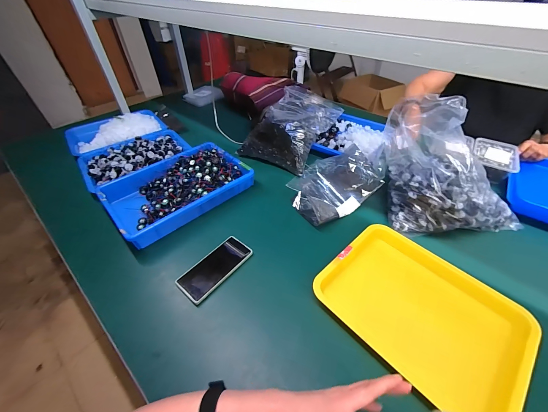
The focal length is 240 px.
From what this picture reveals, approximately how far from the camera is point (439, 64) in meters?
0.283

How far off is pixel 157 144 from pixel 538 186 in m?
1.169

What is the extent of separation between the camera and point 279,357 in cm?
39.9

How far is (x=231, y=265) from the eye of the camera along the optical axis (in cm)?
51.4

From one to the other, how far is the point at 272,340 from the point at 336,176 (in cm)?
44.0

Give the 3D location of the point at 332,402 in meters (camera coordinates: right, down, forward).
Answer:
(0.066, 0.221, 0.270)

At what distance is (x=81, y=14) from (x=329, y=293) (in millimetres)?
1050

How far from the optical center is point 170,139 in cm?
79.3

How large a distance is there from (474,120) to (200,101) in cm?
109.6

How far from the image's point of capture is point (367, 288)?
510mm

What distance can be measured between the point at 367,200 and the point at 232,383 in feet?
1.638

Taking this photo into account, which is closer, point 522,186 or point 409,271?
point 409,271

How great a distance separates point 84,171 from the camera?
0.636m

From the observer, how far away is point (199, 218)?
0.600m

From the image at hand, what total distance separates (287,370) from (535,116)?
1133 mm

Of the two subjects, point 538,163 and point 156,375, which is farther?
point 538,163

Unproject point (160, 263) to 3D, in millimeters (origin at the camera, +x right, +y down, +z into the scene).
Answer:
(-245, 124, 519)

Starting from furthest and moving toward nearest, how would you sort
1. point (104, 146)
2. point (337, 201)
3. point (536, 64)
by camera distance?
point (104, 146) > point (337, 201) > point (536, 64)

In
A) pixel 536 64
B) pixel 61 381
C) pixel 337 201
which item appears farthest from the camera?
pixel 61 381

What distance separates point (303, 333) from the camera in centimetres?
41.5

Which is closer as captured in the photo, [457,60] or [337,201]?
[457,60]

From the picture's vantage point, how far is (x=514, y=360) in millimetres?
393

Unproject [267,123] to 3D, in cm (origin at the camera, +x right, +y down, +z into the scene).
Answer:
(-2.2, -25.3, 74.0)
